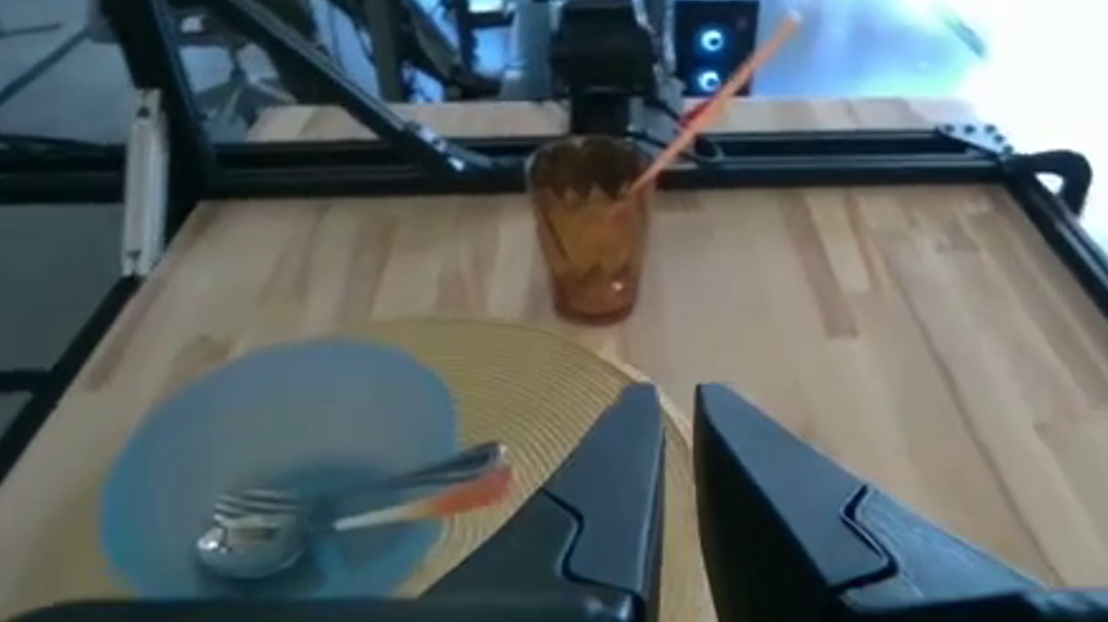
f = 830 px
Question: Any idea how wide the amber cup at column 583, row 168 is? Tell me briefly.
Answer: About 7.3 centimeters, judging by the image.

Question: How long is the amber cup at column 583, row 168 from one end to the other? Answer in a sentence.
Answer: It's 12.8 centimeters long.

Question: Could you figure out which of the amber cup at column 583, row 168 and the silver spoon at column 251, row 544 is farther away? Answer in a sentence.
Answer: The amber cup is farther.

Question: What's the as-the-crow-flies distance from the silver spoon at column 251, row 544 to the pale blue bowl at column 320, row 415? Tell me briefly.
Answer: 7.9 centimeters

